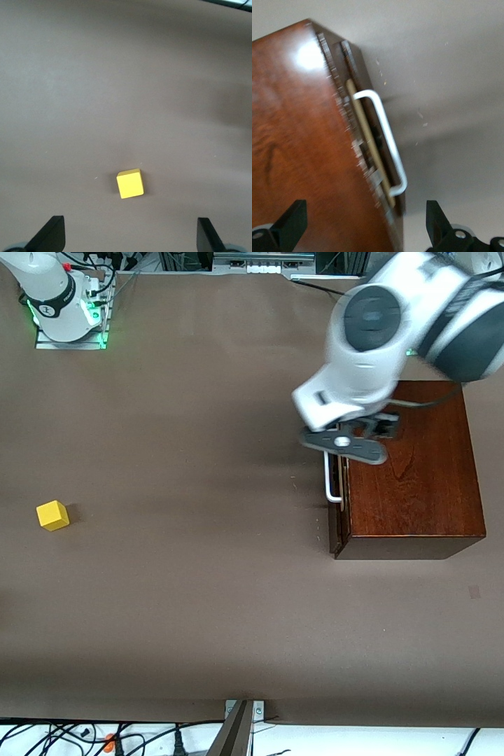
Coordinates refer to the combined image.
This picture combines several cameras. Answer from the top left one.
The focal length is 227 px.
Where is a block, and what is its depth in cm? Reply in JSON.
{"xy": [131, 183], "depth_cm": 48.0}
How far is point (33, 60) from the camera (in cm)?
50.9
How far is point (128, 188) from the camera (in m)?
0.48
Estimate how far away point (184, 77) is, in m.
0.52
